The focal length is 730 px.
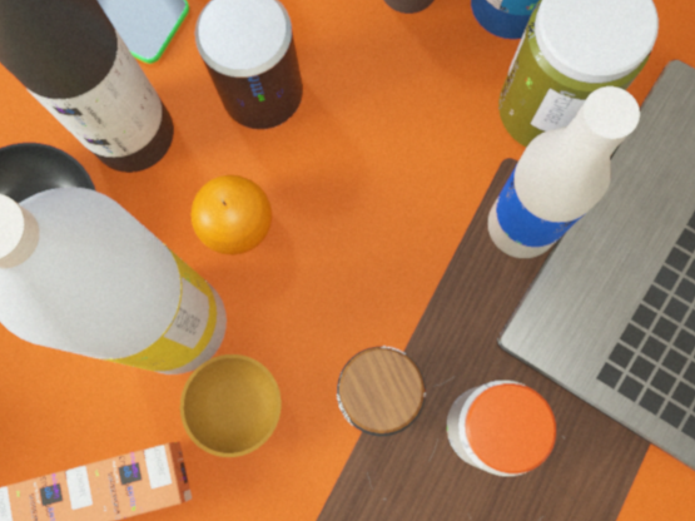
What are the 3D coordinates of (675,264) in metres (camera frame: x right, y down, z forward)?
(0.271, 0.004, 0.604)

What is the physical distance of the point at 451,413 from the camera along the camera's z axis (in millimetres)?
569

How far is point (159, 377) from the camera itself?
0.608 metres

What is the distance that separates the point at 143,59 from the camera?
665 mm

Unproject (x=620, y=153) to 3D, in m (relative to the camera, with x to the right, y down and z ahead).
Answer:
(0.233, -0.091, 0.627)

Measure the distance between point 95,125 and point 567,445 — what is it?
447mm

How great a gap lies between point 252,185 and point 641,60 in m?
0.302

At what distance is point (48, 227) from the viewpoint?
34.0 centimetres

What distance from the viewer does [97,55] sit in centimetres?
48.3

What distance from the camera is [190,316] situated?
1.636ft

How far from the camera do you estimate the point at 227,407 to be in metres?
0.598

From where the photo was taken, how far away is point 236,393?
23.61 inches

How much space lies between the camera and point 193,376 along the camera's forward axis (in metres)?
0.582

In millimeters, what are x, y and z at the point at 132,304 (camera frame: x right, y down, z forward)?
(-115, 24, 387)
